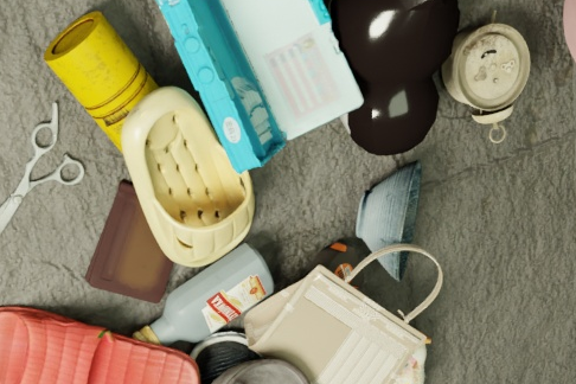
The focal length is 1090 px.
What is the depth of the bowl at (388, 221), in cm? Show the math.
Edge pixels: (413, 161), (394, 279)
Real size: about 13.3 cm
Apparent size = sqrt((413 - 394)^2 + (279 - 161)^2) = 120 px
Depth = focal length * real size / apparent size = 1090 * 13.3 / 120 = 120.8 cm
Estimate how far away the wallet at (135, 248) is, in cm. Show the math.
Edge pixels: (130, 182), (92, 287)
Real size: about 11.8 cm
Apparent size = sqrt((130 - 92)^2 + (287 - 182)^2) = 112 px
Depth = focal length * real size / apparent size = 1090 * 11.8 / 112 = 114.8 cm
